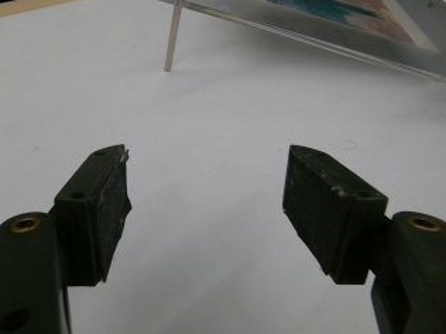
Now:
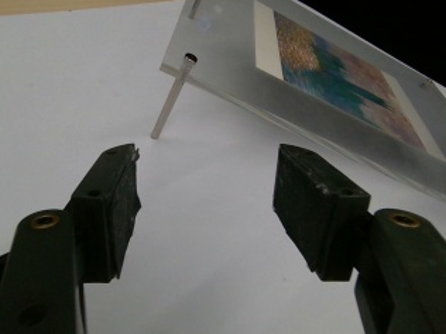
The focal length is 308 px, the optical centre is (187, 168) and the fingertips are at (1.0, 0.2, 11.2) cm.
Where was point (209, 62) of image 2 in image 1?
out of view
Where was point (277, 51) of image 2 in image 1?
out of view
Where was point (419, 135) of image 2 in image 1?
[410, 34]
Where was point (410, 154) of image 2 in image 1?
[397, 47]
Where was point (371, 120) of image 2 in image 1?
[356, 25]
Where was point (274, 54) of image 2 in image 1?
out of view
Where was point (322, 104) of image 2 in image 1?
[302, 15]
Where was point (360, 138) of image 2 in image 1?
[340, 36]
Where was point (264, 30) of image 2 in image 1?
out of view
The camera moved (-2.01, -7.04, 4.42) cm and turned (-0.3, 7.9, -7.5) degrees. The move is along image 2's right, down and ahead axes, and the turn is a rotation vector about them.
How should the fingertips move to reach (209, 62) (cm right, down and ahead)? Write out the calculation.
Same point in image 1: out of view, so can't triangulate
Depth ≈ 18.9 cm
Right of the camera = (x - centre x) · depth / focal length = (209 - 187) · 18.9 / 308 = 1.3 cm
Down from the camera = (y - centre y) · depth / focal length = (62 - 168) · 18.9 / 308 = -6.5 cm
From the fingertips = (right, down, depth) - fingertips = (1.3, -6.5, 18.9) - (1.0, 0.2, 11.2) = (0.3, -6.7, 7.7) cm
Would closing now pinch that exact spot? no
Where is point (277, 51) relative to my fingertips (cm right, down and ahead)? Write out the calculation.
Same point in image 1: out of view, so can't triangulate
Depth ≈ 24.2 cm
Right of the camera = (x - centre x) · depth / focal length = (277 - 187) · 24.2 / 308 = 7.1 cm
Down from the camera = (y - centre y) · depth / focal length = (51 - 168) · 24.2 / 308 = -9.2 cm
From the fingertips = (right, down, depth) - fingertips = (7.1, -9.2, 24.2) - (1.0, 0.2, 11.2) = (6.1, -9.4, 13.0) cm
Would closing now pinch that exact spot? no
